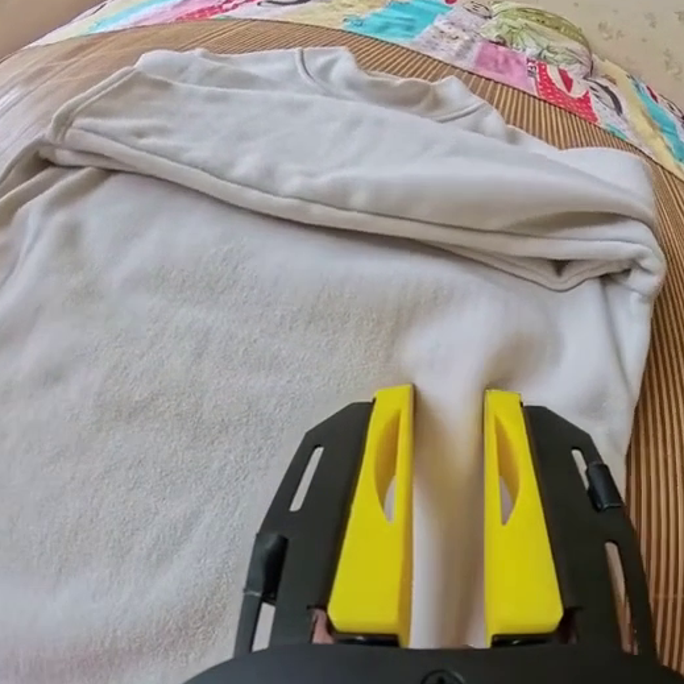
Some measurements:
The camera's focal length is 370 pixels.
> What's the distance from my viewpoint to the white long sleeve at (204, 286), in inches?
7.4 inches.
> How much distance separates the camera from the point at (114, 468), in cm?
13.9 centimetres.
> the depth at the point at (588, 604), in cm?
4.5 centimetres.
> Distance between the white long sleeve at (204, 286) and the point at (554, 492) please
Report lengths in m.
0.179 metres.
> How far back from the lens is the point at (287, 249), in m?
0.206 metres.
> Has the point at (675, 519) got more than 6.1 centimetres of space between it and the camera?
Yes.
